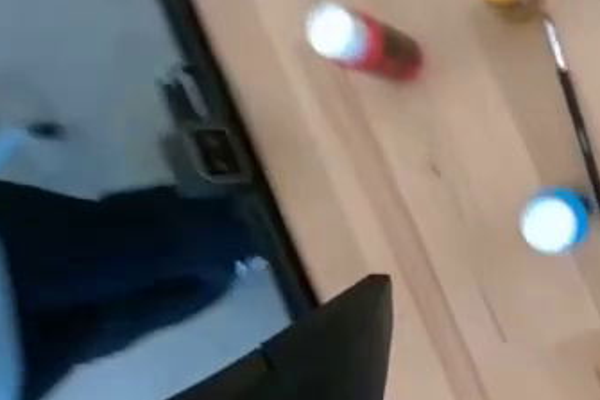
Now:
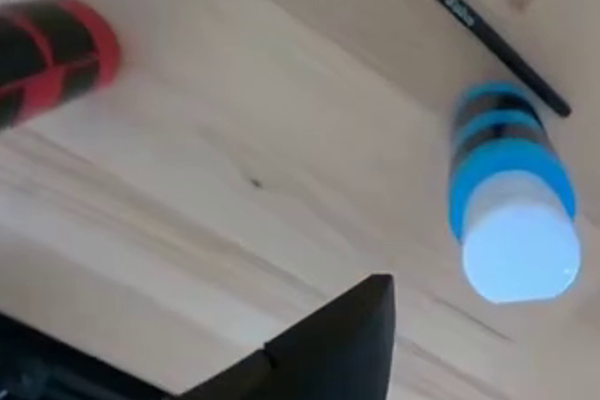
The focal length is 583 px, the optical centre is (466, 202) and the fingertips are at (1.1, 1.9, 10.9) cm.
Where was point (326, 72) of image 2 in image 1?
[503, 137]
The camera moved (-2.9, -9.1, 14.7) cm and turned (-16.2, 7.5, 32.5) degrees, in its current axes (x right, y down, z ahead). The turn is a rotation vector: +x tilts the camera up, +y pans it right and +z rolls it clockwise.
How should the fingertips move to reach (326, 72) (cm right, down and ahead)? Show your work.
In image 1: (503, 137)
Lens distortion: small
With the camera's turn undone = (503, 137) rotated by (16.2, -7.5, -32.5) degrees = (338, -21)
Parallax in y = -21 - 72 = -93 px
Pixels from centre = -21 - 202 = -223 px
Depth = (focal length * move down - pixels from centre * move ahead) / parallax = (583 * (-9.1) - (-223) * 14.7) / (-93) = (-5305.3 - (-3278.1)) / (-93) = -2027.2 / (-93) = 21.8 cm
Right of the camera = (x - centre x) * depth / focal length = (326 - 466) * 21.8 / 583 = -5.2 cm
Down from the camera = (y - centre y) * depth / focal length = (72 - 202) * 21.8 / 583 = -4.9 cm
Offset = (right, down, depth) - fingertips = (-5.2, -4.9, 21.8) - (1.1, 1.9, 10.9) = (-6.3, -6.8, 10.9) cm
Would the fingertips close on that exact spot? no
